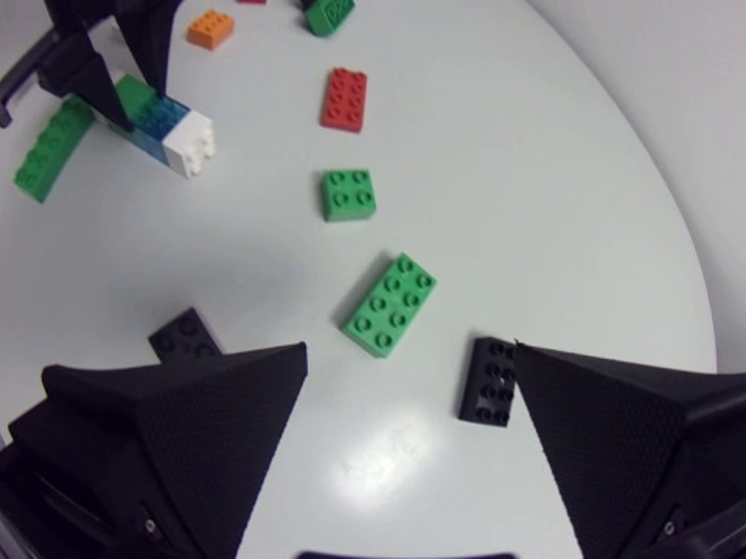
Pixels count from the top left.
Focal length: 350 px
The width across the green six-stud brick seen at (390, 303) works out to 1.2 inches.
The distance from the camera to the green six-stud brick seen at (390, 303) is 8.6 inches.
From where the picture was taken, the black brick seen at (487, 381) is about 9.2 inches away.
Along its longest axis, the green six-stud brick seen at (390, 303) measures 2.5 inches.
